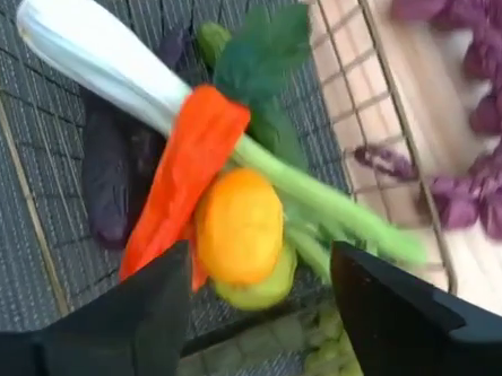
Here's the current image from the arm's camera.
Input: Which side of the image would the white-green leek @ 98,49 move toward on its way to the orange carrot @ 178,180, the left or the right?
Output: right
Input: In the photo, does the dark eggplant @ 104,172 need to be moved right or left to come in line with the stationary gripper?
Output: right
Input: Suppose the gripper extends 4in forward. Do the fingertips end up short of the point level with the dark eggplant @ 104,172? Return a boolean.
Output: True
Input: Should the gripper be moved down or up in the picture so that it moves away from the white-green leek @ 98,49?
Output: down
